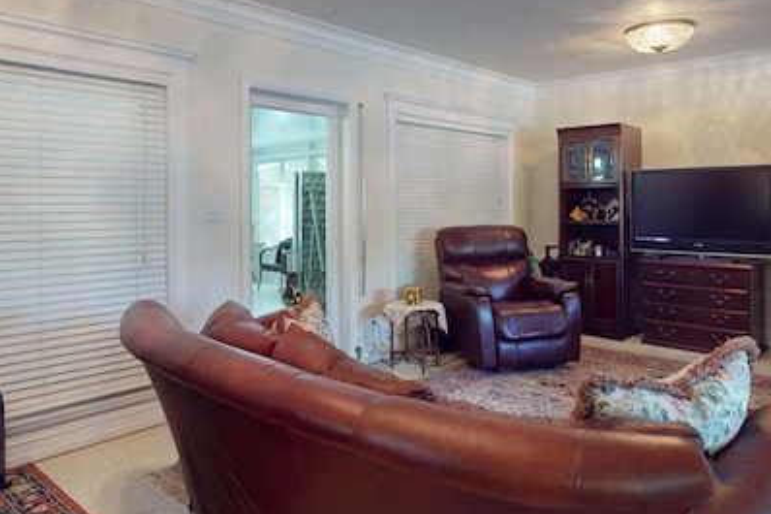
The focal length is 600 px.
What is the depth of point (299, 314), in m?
2.791
